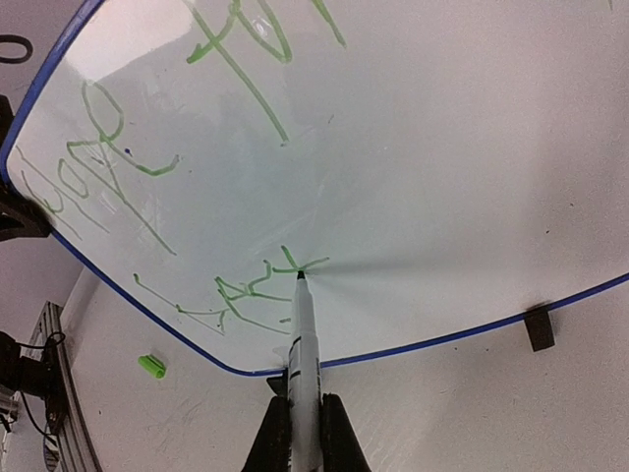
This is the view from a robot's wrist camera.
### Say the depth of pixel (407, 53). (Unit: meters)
0.08 meters

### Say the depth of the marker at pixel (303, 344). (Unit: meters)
0.11 meters

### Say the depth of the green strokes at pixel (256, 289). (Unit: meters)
0.15 meters

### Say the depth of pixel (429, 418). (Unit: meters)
0.17 meters

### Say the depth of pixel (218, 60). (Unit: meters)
0.08 meters

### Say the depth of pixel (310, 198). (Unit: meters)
0.12 meters

